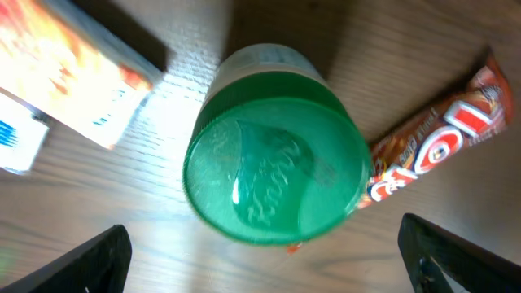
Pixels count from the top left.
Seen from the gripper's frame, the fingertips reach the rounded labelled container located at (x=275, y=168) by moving 0.006 metres right, 0.026 metres up and 0.009 metres forward.
